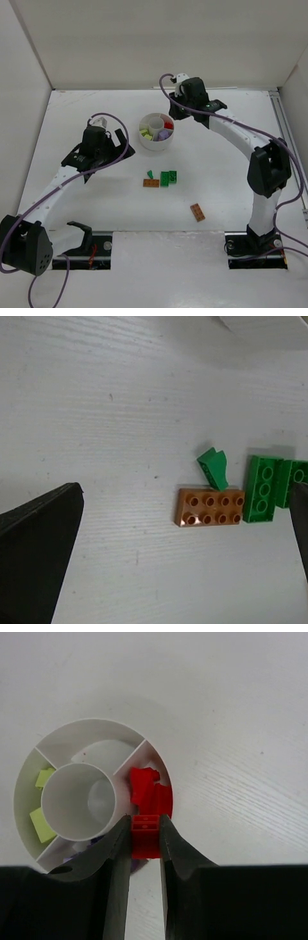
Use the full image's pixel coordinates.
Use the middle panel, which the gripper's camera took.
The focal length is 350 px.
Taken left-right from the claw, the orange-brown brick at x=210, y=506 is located 0.7 inches right.
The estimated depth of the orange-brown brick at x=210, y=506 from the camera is 11.8 inches.
